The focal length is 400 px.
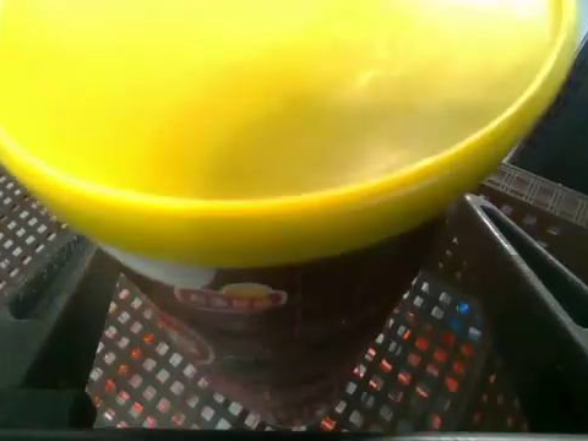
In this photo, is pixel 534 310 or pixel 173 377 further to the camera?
pixel 173 377

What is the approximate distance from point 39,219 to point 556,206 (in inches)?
12.29

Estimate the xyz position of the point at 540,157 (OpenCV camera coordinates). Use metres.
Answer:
(0.168, -0.043, 0.294)

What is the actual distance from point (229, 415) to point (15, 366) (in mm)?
168

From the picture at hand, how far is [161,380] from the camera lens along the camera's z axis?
22.5cm

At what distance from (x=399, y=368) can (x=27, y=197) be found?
10.94 inches

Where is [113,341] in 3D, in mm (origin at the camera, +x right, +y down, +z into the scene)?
(-109, 73, 236)

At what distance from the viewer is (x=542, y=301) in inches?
3.53

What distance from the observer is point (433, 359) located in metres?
0.234

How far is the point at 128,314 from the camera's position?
242 millimetres

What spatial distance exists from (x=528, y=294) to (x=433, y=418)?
0.513 ft

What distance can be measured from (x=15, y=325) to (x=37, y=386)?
13mm

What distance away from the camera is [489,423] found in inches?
8.46

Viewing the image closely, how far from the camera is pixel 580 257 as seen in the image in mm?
205

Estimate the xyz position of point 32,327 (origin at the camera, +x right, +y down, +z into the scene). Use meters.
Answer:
(-0.050, 0.021, 0.074)

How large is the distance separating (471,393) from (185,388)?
15.5cm

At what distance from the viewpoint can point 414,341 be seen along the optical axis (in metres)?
0.239

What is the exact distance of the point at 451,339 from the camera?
238 mm

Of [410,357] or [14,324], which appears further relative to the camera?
[410,357]

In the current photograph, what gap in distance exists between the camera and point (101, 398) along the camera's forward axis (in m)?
0.220
